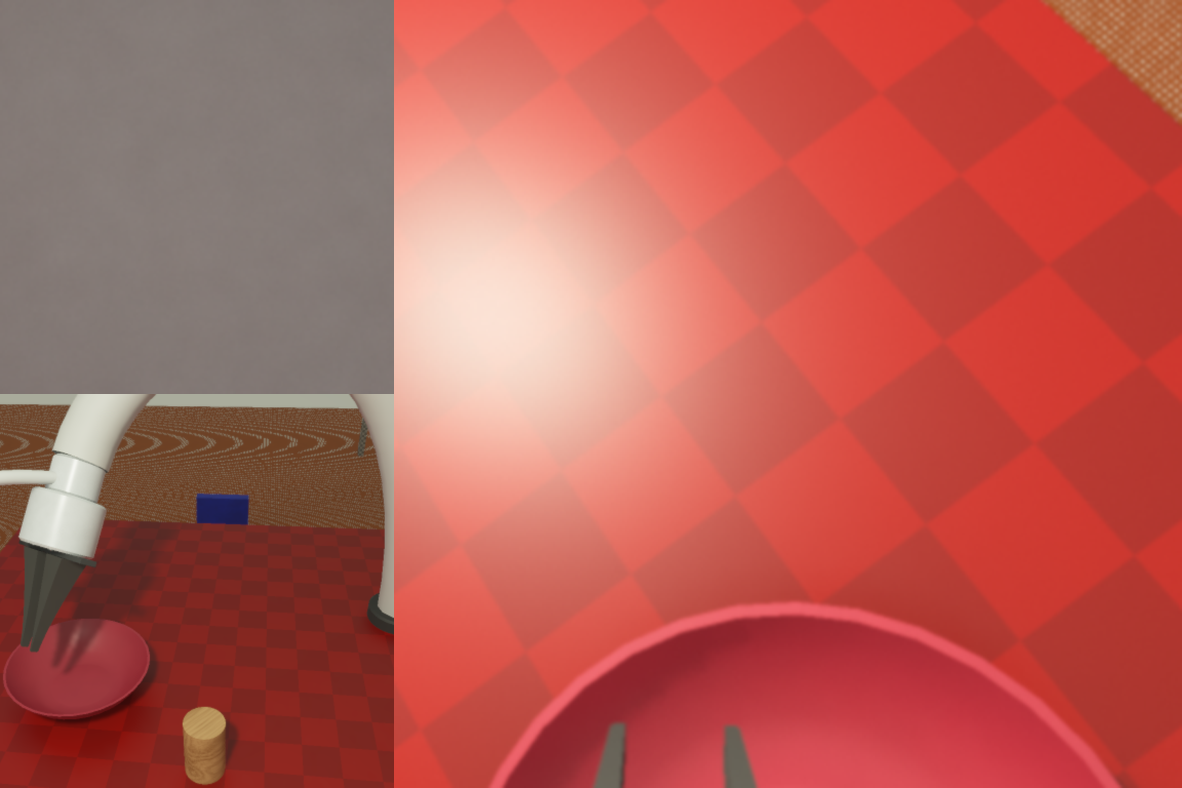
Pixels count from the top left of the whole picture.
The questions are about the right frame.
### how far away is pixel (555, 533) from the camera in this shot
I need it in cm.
around 27.4 centimeters

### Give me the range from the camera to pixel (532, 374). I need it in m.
around 0.287 meters

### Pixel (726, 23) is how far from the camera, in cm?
around 31.8 centimeters

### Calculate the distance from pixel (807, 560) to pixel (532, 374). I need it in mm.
around 114 millimeters

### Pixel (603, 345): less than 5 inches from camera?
no

